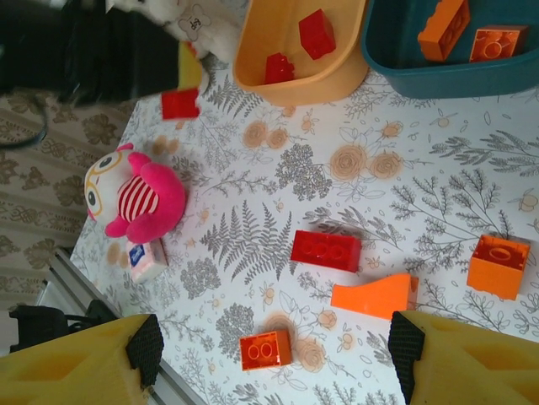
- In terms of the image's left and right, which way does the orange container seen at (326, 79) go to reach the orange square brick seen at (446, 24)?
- right
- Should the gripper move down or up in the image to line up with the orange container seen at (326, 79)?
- up
